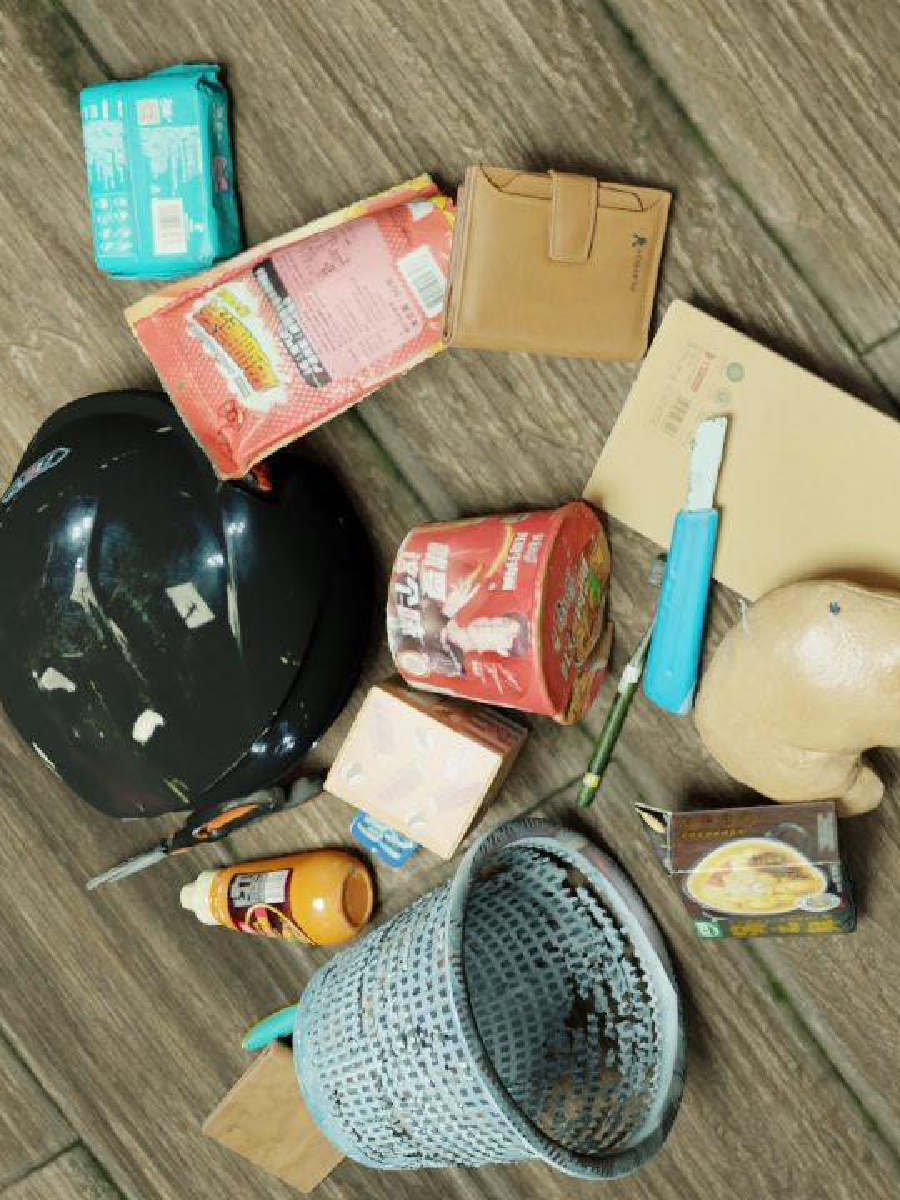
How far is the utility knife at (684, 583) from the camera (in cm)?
95.7
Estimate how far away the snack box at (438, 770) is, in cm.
99.5
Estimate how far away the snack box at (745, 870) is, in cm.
96.7
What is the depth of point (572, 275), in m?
0.895
